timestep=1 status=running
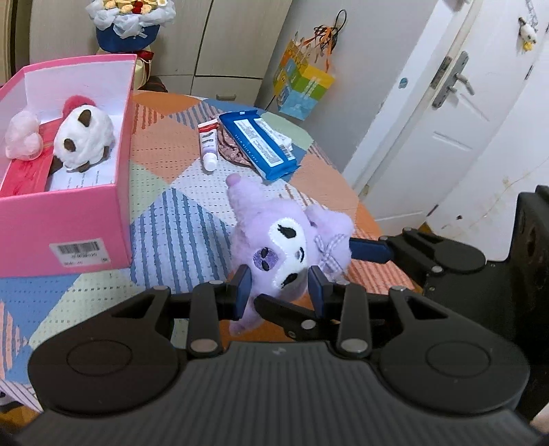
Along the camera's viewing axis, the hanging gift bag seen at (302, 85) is 0.734 m out.
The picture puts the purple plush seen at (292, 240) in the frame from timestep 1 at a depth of 0.161 m.
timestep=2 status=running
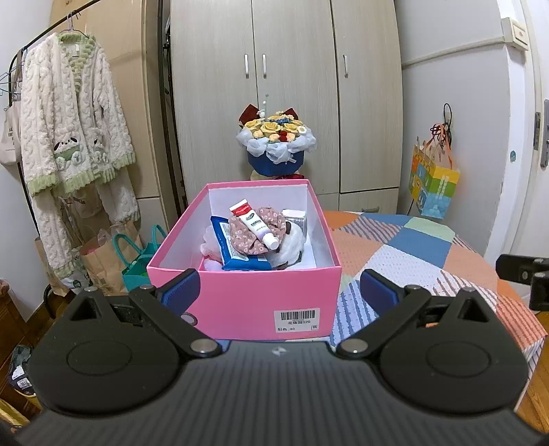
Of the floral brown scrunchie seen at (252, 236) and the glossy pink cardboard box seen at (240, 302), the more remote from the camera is the floral brown scrunchie.
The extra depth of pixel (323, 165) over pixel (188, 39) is 0.290 m.
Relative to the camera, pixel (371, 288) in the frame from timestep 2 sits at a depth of 0.119 m.
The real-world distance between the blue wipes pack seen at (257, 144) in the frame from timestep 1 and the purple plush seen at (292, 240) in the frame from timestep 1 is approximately 0.222 m.
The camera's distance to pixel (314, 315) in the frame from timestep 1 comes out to 0.125 m.
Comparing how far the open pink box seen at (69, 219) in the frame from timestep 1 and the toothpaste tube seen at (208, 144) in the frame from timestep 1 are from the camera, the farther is the toothpaste tube.
